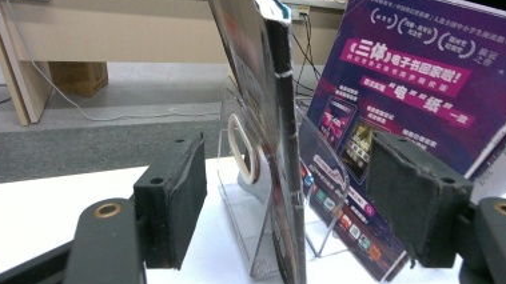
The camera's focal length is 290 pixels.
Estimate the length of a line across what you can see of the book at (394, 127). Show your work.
Actual span ~ 18.9 cm
Edge pixels: (313, 98), (485, 161)
Apparent span = sqrt((485 - 313)**2 + (161 - 98)**2) = 183 px
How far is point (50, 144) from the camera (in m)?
1.300
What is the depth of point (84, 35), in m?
1.261
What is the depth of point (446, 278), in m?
0.330
